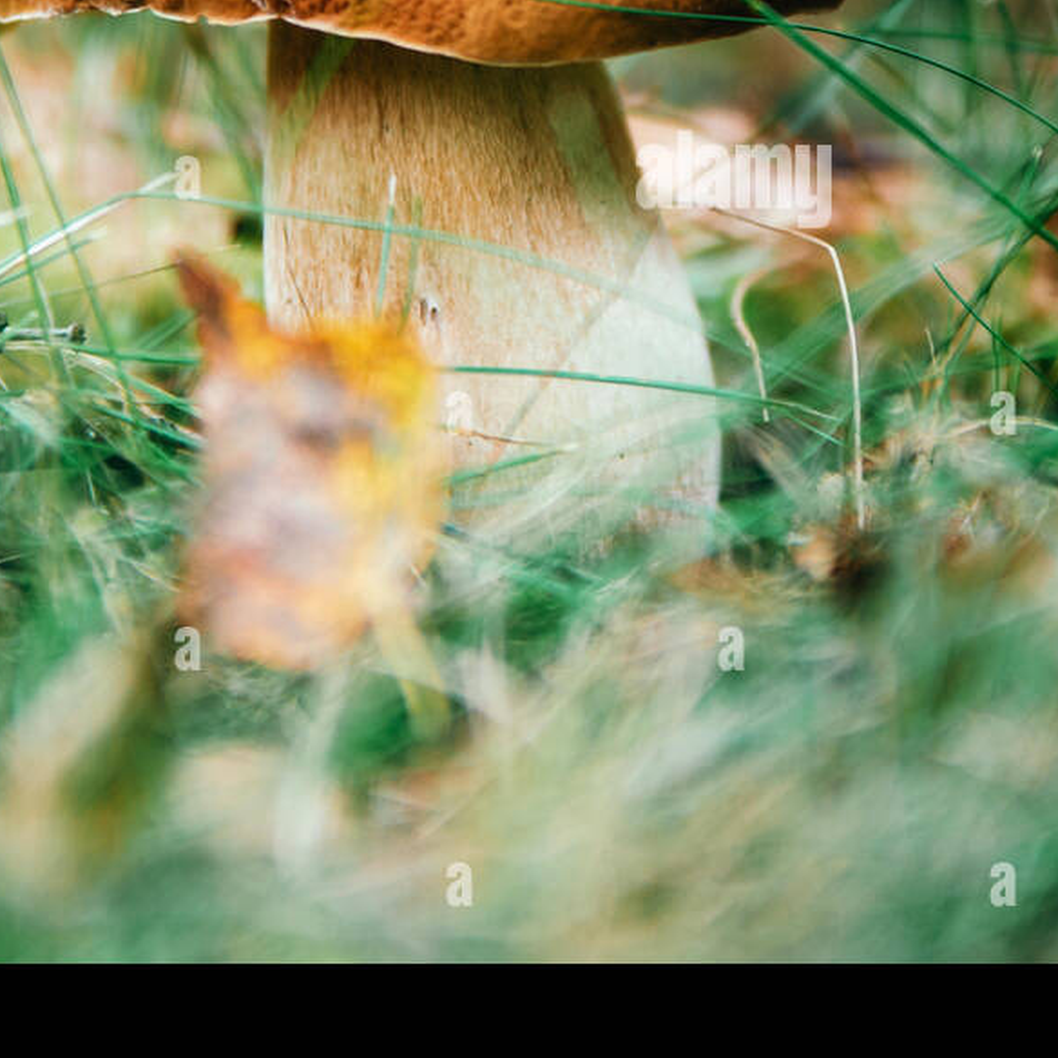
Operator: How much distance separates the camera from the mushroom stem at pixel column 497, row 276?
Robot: Maybe 22.5 centimetres.
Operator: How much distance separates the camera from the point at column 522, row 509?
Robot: Maybe 20.3 centimetres.
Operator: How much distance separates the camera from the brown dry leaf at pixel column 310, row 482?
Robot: Maybe 16.4 centimetres.
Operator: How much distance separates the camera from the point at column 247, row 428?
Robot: Maybe 16.6 centimetres.
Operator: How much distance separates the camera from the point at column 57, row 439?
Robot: Maybe 18.8 centimetres.
